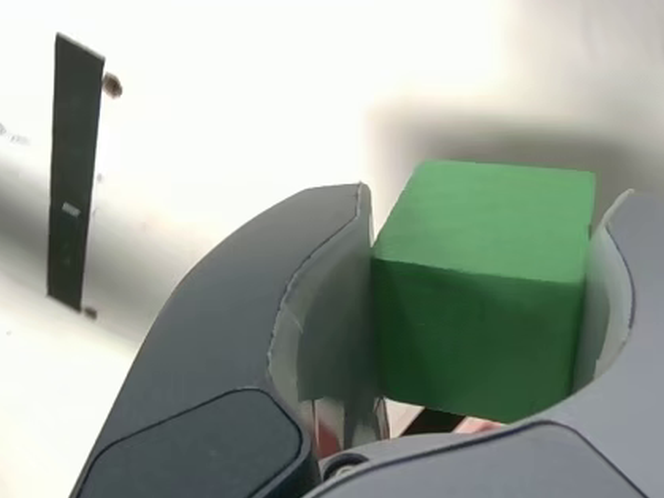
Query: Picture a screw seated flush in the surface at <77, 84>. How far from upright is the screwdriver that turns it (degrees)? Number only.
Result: 0
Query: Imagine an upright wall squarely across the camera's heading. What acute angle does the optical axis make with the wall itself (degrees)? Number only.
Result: 42
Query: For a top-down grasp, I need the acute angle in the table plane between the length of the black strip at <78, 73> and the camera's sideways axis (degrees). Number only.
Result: 70
